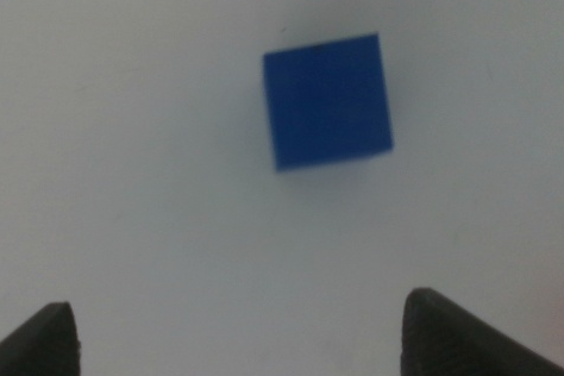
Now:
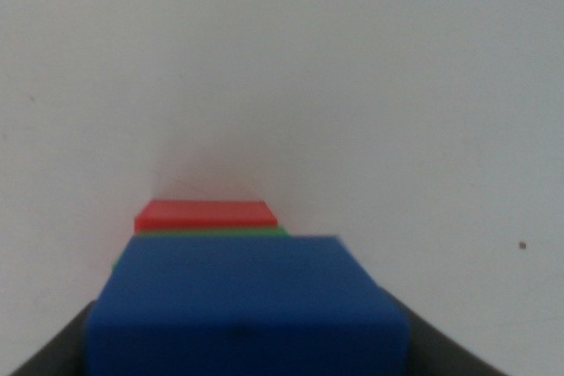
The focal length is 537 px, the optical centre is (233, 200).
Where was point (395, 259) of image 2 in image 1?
out of view
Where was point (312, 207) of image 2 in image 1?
out of view
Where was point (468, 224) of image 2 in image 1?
out of view
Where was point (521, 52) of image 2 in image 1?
out of view
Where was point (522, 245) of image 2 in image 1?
out of view
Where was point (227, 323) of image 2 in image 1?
moved
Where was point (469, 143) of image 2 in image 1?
out of view
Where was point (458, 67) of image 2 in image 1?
out of view
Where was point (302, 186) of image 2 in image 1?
out of view
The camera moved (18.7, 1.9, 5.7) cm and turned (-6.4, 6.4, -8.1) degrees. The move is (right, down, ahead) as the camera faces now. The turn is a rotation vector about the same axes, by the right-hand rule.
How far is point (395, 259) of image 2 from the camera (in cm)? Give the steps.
Same point in image 1: out of view, so can't triangulate
Depth ≈ 23.4 cm
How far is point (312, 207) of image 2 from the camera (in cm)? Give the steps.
Same point in image 1: out of view, so can't triangulate
Depth ≈ 23.1 cm
